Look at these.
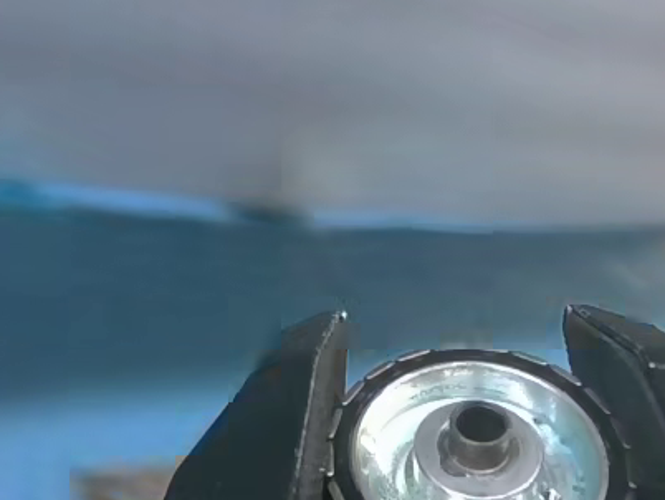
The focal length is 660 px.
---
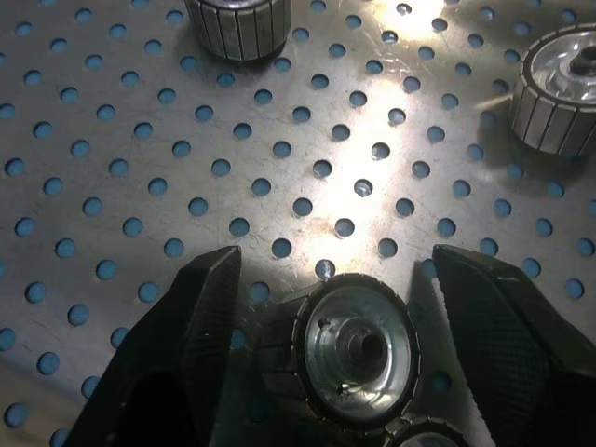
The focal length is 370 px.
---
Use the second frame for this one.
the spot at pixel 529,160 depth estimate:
128 mm.
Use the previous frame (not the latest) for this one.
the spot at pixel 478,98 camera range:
570 mm.
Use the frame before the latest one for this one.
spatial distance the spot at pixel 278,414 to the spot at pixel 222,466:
9 mm.
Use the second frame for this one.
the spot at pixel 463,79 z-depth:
139 mm.
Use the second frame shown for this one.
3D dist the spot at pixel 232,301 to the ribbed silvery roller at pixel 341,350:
28 mm.
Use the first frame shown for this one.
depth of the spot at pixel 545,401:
80 mm.
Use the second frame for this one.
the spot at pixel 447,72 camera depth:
140 mm.
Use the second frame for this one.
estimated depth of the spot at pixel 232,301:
89 mm.
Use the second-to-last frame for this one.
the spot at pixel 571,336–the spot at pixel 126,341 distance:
332 mm.
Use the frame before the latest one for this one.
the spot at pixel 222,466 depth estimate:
65 mm.
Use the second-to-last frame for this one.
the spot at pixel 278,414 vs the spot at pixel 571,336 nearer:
The spot at pixel 278,414.
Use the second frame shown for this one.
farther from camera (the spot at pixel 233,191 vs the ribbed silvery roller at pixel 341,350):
The spot at pixel 233,191.
